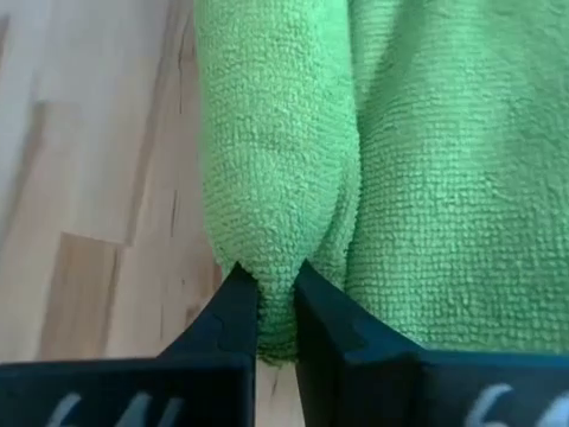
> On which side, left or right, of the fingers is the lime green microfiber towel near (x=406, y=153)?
right
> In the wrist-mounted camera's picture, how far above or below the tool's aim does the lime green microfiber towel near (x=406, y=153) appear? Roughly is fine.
up by 34 mm
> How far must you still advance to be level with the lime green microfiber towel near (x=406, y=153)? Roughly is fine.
12 mm
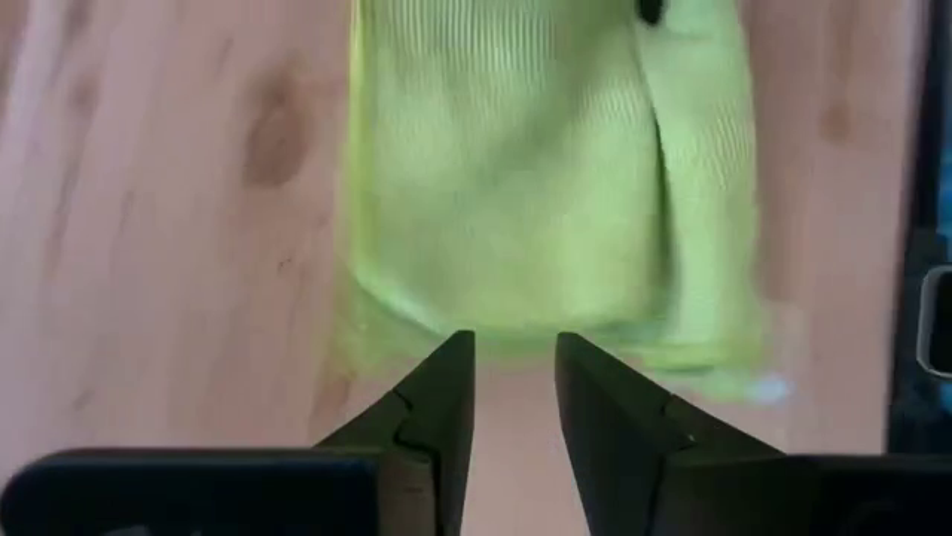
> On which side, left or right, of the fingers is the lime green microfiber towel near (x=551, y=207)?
right
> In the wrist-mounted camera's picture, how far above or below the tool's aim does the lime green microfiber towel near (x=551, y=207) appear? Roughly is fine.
up by 22 mm
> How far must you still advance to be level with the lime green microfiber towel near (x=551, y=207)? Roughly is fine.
56 mm
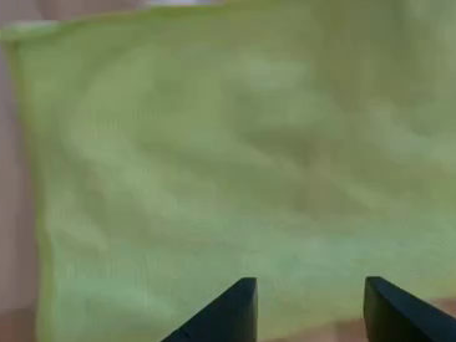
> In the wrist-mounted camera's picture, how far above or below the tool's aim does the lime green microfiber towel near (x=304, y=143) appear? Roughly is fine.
up by 28 mm
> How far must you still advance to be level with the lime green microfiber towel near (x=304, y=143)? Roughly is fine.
75 mm
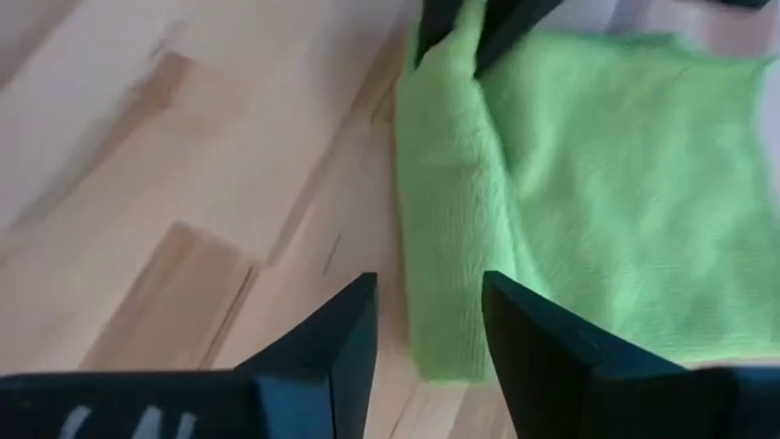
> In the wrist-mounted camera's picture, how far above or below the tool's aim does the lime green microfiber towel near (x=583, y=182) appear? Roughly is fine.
up by 10 mm
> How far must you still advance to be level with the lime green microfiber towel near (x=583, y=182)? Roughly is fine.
77 mm
